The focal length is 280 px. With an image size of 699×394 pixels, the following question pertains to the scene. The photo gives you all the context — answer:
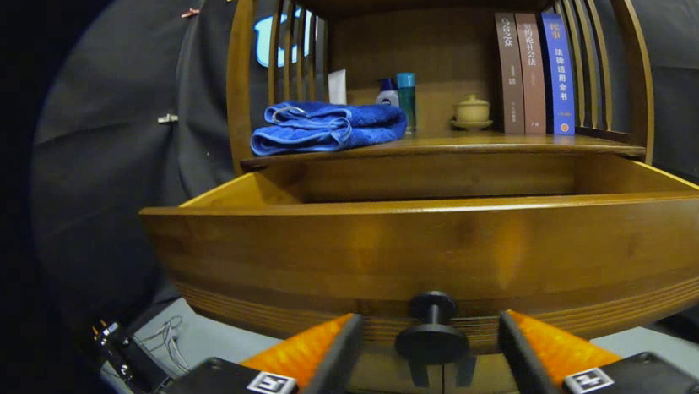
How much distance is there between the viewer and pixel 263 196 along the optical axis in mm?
390

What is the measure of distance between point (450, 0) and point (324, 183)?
53.6 cm

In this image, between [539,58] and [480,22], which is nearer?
[539,58]

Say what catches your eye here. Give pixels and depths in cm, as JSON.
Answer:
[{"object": "desk", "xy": [442, 143], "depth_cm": 31.0}, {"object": "blue towel", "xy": [328, 126], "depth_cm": 35.0}]

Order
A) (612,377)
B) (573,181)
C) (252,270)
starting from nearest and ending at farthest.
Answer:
(612,377) → (252,270) → (573,181)

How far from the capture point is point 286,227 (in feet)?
0.583

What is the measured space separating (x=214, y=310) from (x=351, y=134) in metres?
0.280

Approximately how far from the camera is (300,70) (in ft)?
1.715

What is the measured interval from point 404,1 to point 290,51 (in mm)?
286

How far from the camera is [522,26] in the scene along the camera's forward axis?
1.044ft

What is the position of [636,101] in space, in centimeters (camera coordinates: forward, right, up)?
(17.4, 32.2, 14.2)

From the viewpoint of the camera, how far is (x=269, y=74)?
0.440 m

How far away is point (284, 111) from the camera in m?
0.396

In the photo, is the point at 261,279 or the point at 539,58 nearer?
the point at 261,279

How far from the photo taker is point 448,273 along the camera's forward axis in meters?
0.152

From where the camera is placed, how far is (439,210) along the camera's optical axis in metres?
0.143

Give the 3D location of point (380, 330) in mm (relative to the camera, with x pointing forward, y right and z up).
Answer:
(180, 16, -111)

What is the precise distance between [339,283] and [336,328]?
0.171ft
